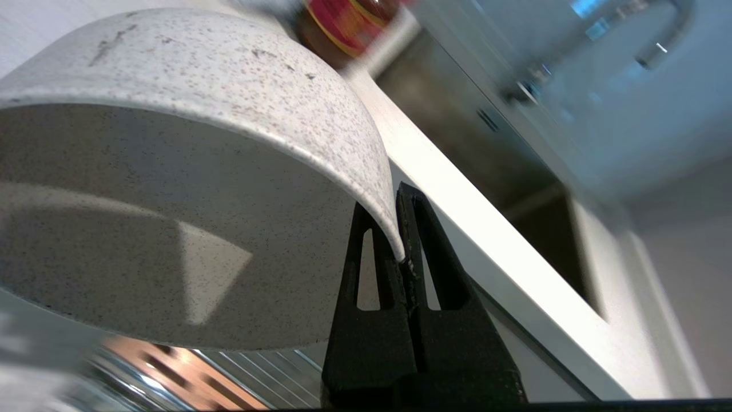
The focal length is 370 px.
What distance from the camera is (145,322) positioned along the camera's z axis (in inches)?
6.11

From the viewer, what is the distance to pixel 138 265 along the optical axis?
0.159 m

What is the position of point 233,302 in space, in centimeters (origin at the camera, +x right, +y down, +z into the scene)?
(-6.2, 4.3, 17.4)

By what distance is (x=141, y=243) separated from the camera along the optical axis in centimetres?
16.1

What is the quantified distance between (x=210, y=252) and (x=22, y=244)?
0.067 metres

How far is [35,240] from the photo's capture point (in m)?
0.130

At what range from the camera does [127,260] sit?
15.6cm

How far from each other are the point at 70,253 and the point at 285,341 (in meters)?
0.092

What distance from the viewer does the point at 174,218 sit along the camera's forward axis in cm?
17.1

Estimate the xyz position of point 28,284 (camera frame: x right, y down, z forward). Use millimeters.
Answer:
(-117, 26, 128)

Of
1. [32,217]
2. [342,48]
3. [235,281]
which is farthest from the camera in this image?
[342,48]

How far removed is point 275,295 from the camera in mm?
178

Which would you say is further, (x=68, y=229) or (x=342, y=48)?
(x=342, y=48)

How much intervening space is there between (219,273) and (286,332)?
0.140 ft

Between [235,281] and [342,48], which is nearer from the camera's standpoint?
[235,281]

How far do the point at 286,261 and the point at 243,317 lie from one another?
0.032 meters

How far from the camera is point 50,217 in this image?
0.441ft
